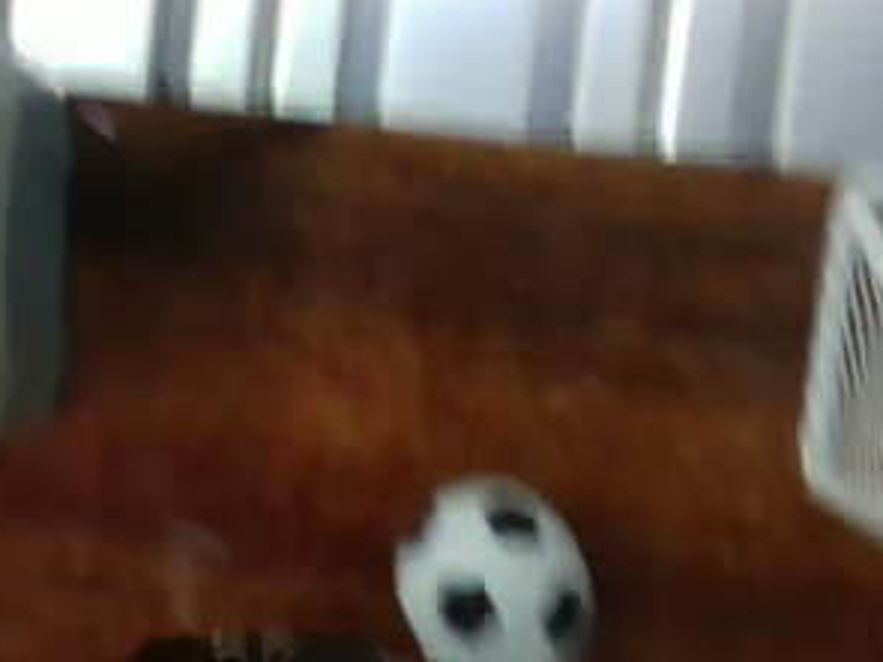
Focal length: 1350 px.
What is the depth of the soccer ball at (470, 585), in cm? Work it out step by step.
Physical size: about 3.6 cm
Opposite edges: (399, 585), (588, 585)
Apparent size = 588 - 399 = 189 px
Distance = focal length * physical size / apparent size = 1350 * 3.6 / 189 = 25.7 cm
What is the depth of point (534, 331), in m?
0.273
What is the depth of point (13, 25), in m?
0.290
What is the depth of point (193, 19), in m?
0.286
